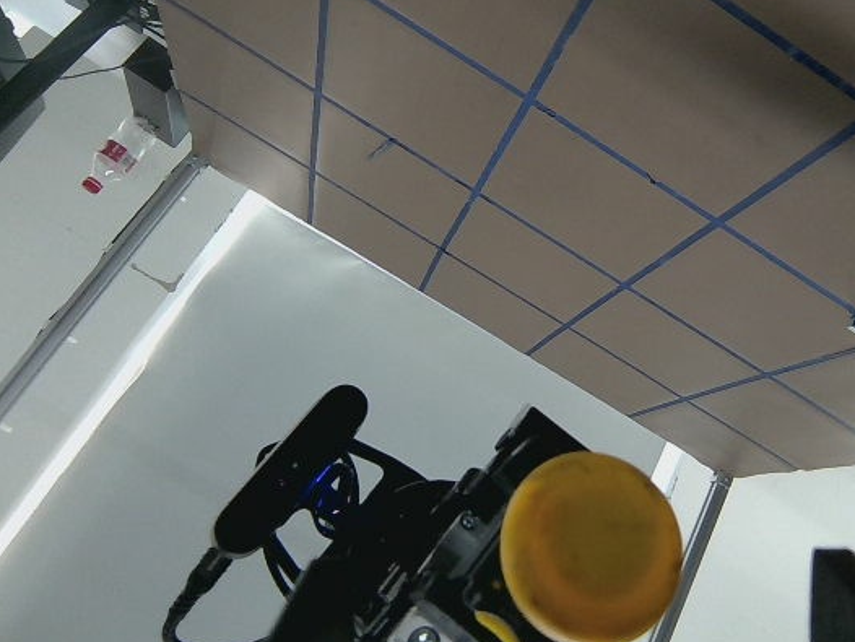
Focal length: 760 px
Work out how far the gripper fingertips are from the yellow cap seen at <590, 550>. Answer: Approx. 0.5 centimetres.
